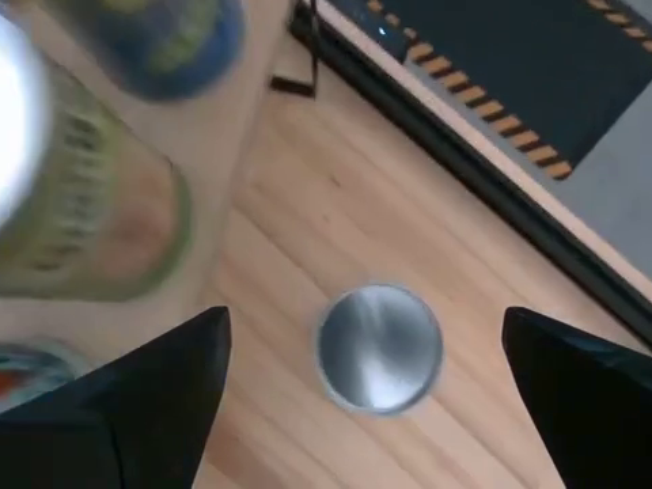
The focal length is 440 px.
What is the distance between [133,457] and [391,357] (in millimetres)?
178

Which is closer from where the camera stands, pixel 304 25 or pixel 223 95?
pixel 223 95

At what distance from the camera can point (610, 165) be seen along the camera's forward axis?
121.2 centimetres

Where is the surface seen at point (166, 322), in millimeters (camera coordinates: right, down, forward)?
(-64, 32, 177)

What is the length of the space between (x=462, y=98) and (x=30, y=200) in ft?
4.205

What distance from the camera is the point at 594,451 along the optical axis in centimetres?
7.5

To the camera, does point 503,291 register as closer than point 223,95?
No

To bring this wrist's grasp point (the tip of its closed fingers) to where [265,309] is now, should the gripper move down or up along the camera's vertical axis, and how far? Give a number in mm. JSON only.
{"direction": "down", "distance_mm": 28}

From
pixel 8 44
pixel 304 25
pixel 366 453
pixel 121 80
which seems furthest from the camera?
pixel 304 25

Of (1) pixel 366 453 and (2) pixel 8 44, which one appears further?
(1) pixel 366 453

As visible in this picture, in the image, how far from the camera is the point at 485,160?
0.319m

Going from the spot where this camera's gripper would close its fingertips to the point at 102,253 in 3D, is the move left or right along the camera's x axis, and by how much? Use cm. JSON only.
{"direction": "left", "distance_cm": 7.5}

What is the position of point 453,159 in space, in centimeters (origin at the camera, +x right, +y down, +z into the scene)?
(9.3, -6.2, 32.1)

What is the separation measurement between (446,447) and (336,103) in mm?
268

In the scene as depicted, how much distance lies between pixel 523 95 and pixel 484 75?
0.125 m

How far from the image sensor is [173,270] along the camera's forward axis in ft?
0.585

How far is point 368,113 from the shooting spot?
1.125 ft

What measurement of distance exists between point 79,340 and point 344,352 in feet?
0.398

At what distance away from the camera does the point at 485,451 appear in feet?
1.009

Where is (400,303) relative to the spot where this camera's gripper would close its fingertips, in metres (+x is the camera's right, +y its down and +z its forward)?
(0.027, 0.012, 0.123)

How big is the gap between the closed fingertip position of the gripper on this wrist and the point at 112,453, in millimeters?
65

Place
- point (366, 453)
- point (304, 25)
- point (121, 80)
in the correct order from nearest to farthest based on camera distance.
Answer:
point (121, 80)
point (366, 453)
point (304, 25)

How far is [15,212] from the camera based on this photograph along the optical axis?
0.088 m

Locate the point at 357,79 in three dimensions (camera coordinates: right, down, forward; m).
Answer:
(0.025, -0.127, 0.337)

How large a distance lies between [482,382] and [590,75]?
1.266 metres

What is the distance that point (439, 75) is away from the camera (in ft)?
4.039

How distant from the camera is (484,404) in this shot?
312mm
